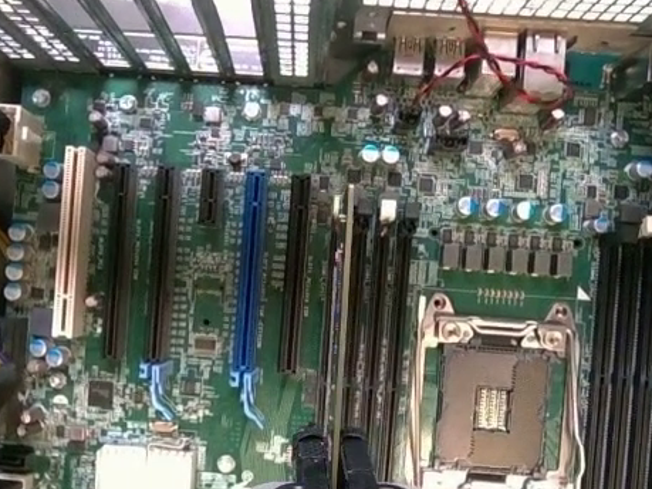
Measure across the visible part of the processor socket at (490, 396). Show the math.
Actual span ≈ 7.7 cm
Opposite edges: (411, 394), (577, 400)
Span in the image = sqrt((577 - 411)^2 + (400 - 394)^2) = 166 px
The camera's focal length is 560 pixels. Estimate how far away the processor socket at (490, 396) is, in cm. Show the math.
Distance from the camera = focal length * actual span / span in the image = 560 * 7.7 / 166 = 26.0 cm
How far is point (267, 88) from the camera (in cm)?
26.1
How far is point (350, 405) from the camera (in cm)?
25.7
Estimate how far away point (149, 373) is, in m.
0.249
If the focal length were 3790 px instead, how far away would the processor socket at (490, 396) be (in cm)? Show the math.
Distance from the camera = focal length * actual span / span in the image = 3790 * 7.7 / 166 = 175.8 cm
